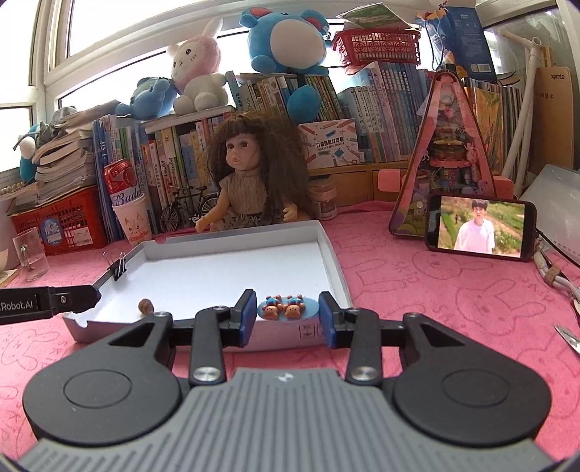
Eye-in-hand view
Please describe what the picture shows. The picture shows a black gripper holding a small blue item with brown pieces above a table with a pink patterned cloth, on which there are a white tray, a long-haired doll and a lit phone, with rows of books and plush toys behind them.
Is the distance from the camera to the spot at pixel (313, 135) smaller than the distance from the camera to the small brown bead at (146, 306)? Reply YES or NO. NO.
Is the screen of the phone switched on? Yes, the screen of the phone is switched on.
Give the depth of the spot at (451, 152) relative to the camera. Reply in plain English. The depth is 327 millimetres.
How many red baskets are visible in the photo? There are two red baskets visible.
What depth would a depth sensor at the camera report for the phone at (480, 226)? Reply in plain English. 298 millimetres from the camera.
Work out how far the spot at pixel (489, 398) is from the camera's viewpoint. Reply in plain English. 38 millimetres.
